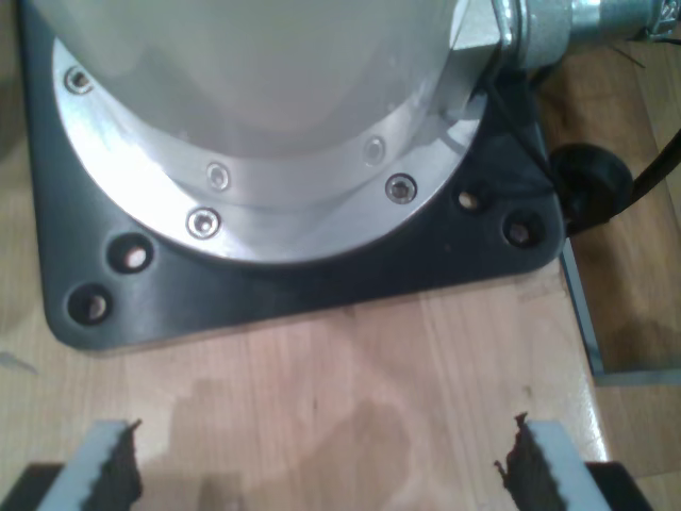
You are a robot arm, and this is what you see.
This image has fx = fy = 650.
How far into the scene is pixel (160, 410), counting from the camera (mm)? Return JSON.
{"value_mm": 178}

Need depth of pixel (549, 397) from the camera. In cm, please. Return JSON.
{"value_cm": 18.3}

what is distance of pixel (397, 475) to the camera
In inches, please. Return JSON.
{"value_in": 7.0}

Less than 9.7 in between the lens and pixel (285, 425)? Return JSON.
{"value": true}

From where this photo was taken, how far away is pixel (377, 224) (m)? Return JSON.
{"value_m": 0.174}

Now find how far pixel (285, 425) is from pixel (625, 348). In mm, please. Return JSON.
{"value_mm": 857}

